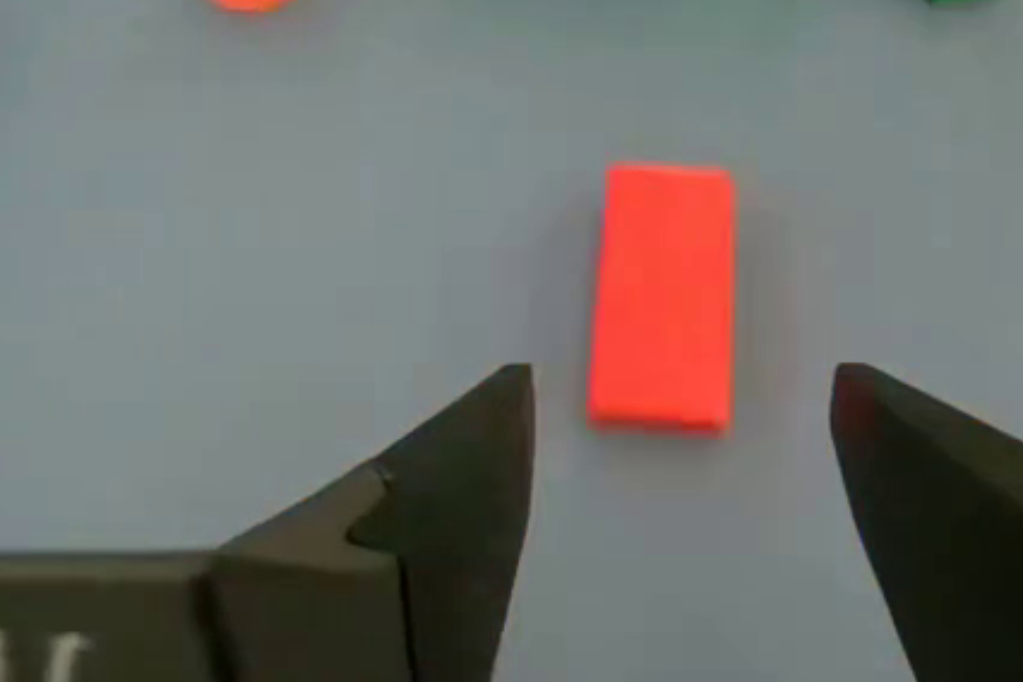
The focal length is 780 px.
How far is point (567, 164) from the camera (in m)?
0.203
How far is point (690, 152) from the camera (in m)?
0.205
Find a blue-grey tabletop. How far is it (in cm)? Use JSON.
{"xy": [318, 207], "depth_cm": 19.8}
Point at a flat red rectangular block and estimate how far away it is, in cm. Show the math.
Location: (663, 294)
Opposite edges: (593, 297), (733, 301)
Span in the image = sqrt((733 - 593)^2 + (301 - 297)^2) = 140 px
Physical span ≈ 3.0 cm
Depth = focal length * physical span / span in the image = 780 * 3.0 / 140 = 16.7 cm
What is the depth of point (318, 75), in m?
0.216
